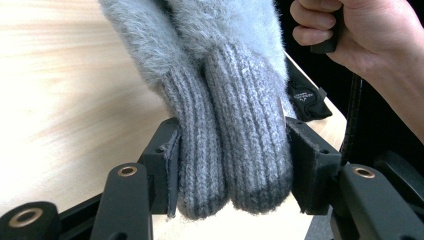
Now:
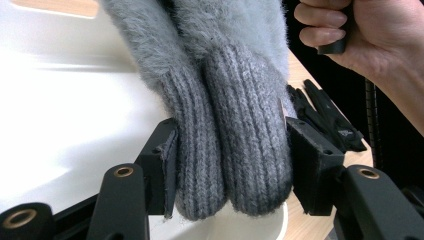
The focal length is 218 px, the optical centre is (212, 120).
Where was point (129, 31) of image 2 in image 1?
moved
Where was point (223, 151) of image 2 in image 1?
moved
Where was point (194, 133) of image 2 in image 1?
moved
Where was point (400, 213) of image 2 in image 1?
on the gripper
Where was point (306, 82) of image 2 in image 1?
hidden
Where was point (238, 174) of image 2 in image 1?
moved
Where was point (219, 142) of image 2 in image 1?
moved
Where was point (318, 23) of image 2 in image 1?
moved
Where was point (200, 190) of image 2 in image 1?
moved
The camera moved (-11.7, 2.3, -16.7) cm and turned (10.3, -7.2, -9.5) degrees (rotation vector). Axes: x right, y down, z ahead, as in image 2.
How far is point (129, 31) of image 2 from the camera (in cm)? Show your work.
Match in image 1: it moved, so can't triangulate
Depth by eye ≈ 8.8 cm
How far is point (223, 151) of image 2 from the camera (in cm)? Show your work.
Match in image 1: it moved, so can't triangulate
Depth by eye ≈ 8.6 cm
